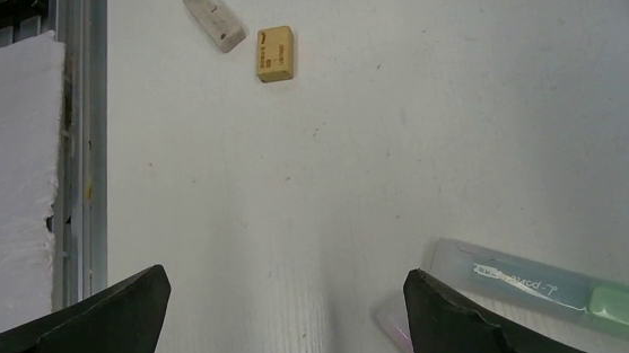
Question: If the gripper is at the image centre, which way, right or left, must it move in the image to reach the white eraser at column 215, row 16?
Answer: Left.

Question: Of the two sideways gaps around the white eraser at column 215, row 16, is the gap to the left border the smaller one?
Answer: Yes.

